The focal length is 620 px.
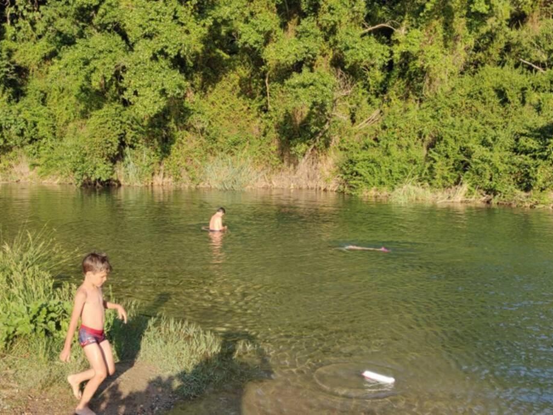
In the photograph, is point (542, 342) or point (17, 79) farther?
point (17, 79)

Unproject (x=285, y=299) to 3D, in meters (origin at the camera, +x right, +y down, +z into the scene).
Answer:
(0.16, 1.62, 11.00)

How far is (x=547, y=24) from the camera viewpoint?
33103mm

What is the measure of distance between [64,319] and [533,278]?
9255mm

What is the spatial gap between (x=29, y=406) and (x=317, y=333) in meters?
4.24

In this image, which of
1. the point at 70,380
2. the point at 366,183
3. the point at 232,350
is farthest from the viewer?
the point at 366,183

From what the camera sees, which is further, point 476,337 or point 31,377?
point 476,337

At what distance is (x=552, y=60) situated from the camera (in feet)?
107

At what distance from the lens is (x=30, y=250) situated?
10.9 metres

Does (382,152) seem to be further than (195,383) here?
Yes

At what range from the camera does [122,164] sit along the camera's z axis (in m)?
33.2

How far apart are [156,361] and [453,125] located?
921 inches

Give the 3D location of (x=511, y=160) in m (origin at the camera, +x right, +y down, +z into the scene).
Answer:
(9.63, -1.94, 25.67)

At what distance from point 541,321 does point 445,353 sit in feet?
7.86

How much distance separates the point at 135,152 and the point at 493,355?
27324mm

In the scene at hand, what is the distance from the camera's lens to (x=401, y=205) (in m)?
24.8

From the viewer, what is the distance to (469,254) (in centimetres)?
1510

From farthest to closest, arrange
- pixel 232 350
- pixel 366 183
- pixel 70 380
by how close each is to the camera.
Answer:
pixel 366 183, pixel 232 350, pixel 70 380

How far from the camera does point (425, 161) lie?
1127 inches

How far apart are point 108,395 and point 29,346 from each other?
145cm

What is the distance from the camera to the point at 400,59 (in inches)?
1262

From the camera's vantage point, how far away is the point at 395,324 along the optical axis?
9689 mm

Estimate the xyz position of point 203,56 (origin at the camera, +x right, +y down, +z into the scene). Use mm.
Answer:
(-3855, -7997, 32966)
